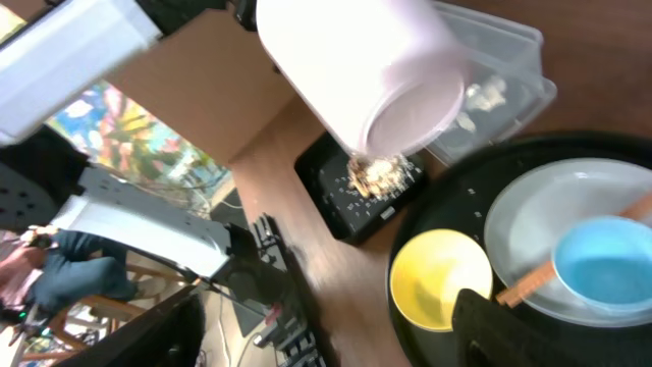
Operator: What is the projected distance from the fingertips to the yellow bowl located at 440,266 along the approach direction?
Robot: 10.8 inches or so.
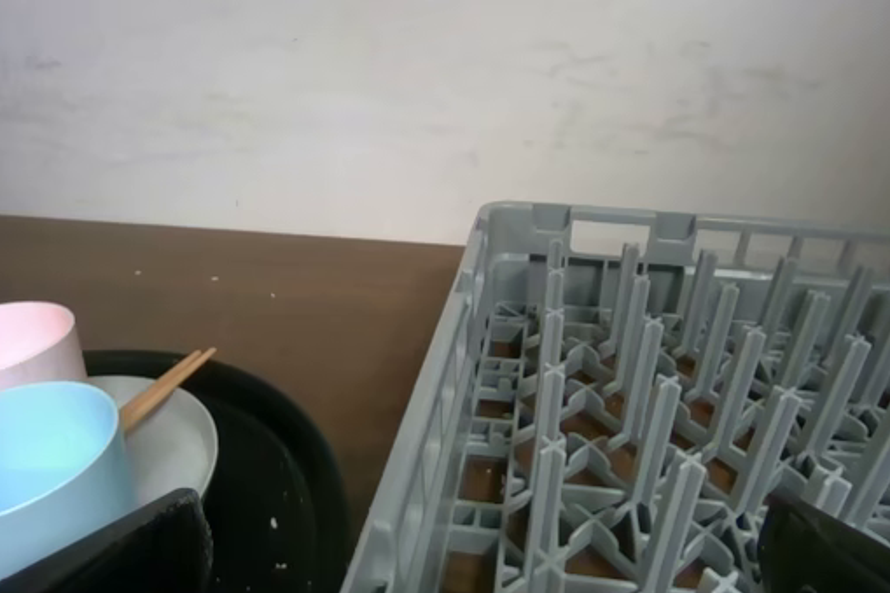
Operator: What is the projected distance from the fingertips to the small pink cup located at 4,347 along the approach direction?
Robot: 7.5 inches or so.
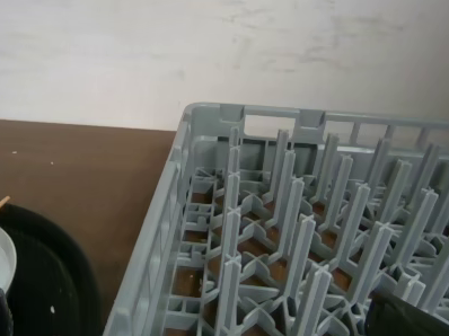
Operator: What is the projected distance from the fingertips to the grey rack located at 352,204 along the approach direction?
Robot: 7.9 inches or so.
